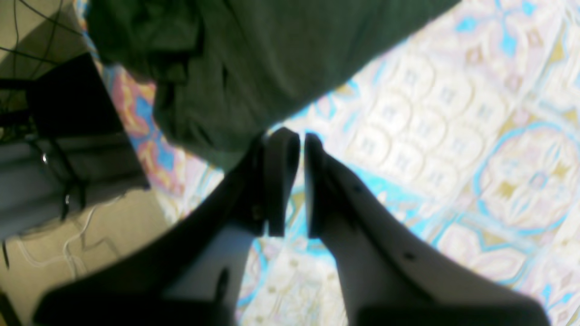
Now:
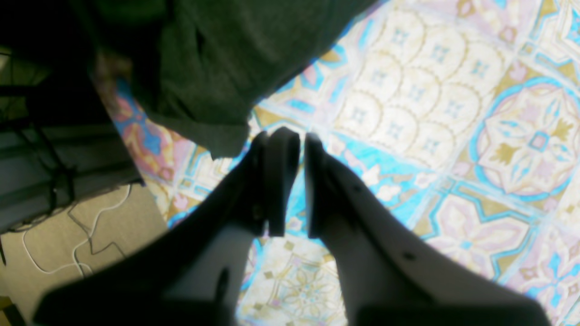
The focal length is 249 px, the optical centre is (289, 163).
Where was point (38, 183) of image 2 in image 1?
[51, 193]
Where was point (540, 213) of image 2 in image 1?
[537, 246]
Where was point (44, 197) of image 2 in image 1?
[56, 206]
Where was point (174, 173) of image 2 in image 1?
[185, 189]
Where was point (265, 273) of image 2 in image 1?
[269, 288]
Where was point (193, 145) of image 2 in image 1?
[205, 163]
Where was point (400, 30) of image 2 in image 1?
[412, 72]
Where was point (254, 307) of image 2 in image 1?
[256, 319]
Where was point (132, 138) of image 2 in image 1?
[146, 154]
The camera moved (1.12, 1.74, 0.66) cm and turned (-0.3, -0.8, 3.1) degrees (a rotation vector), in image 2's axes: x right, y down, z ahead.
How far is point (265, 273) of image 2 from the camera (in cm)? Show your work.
In image 1: (269, 288)
Lens distortion: small
With the camera's turn undone = (269, 288) rotated by (0.3, 0.8, -3.1) degrees = (279, 287)
Disparity in x = 279 - 265 = 14 px
Pixels from centre = 279 - 289 = -10 px
Depth = (focal length · move right - pixels from centre · move ahead) / disparity = (249 · 1.12 - (-10) · 0.66) / 14 = (278.88 - (-6.6)) / 14 = 285.48 / 14 = 20.4 cm
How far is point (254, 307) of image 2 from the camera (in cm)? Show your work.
In image 1: (256, 319)
Lens distortion: small
With the camera's turn undone = (256, 319) rotated by (0.3, 0.8, -3.1) degrees = (268, 318)
Disparity in x = 268 - 254 = 14 px
Pixels from centre = 268 - 289 = -21 px
Depth = (focal length · move right - pixels from centre · move ahead) / disparity = (249 · 1.12 - (-21) · 0.66) / 14 = (278.88 - (-13.86)) / 14 = 292.74 / 14 = 20.9 cm
